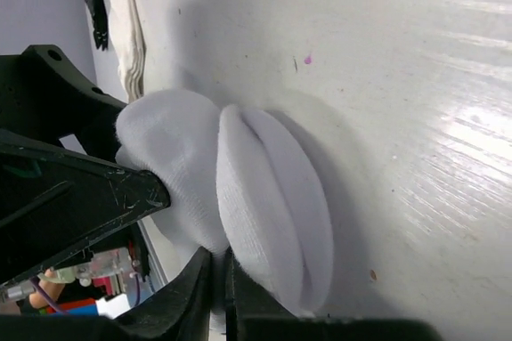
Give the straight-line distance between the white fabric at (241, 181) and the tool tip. about 0.050m
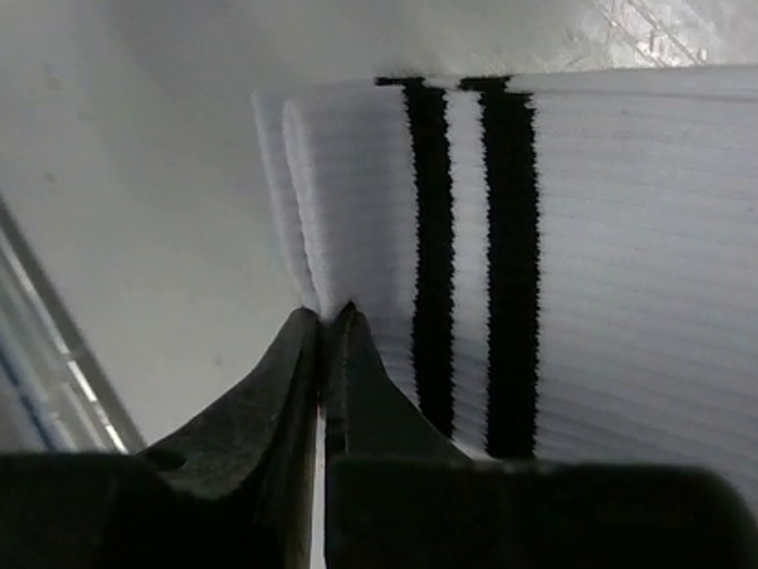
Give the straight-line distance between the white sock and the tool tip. about 0.063m
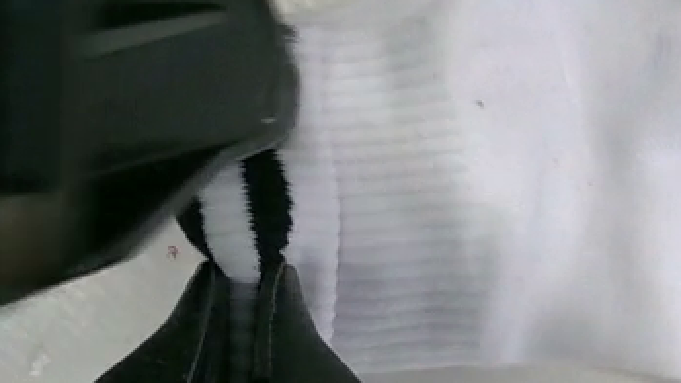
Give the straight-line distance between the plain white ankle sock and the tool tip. about 0.074m
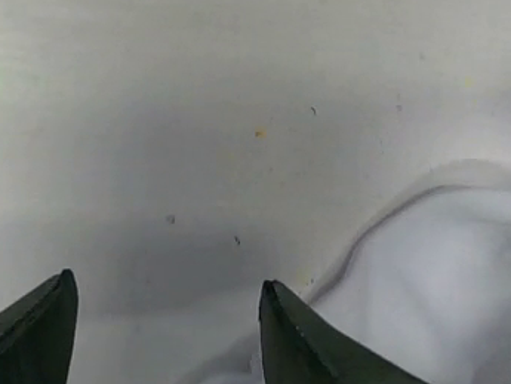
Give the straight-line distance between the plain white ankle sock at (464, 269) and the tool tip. about 0.152m
